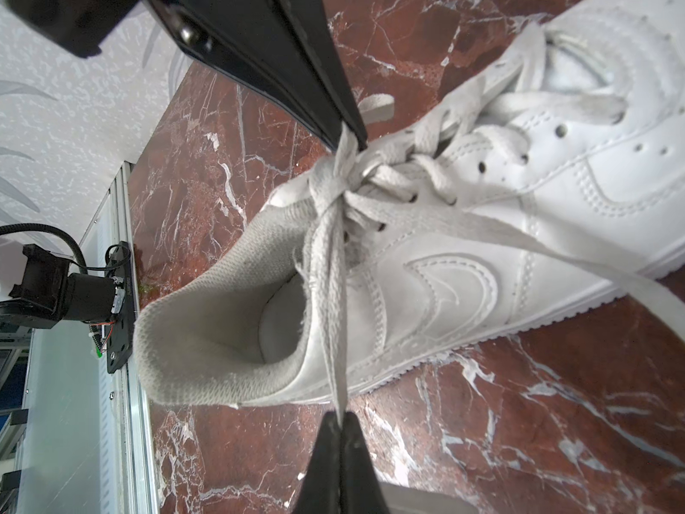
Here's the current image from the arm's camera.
Which is nearer in depth, point column 29, row 151 or point column 265, row 230?

point column 265, row 230

What's farther from the viewpoint: the knot located at column 331, row 195 or point column 20, row 491?

point column 20, row 491

Estimate the distance from the camera to point column 296, row 383.

about 112 mm

hey which is further back, point column 130, row 481 or point column 341, row 473

point column 130, row 481

What is the distance between the camera and point column 193, row 38?

about 104 mm

Taking depth into account, what's the distance between point column 29, row 151 and the knot located at column 331, row 195?

about 746 mm

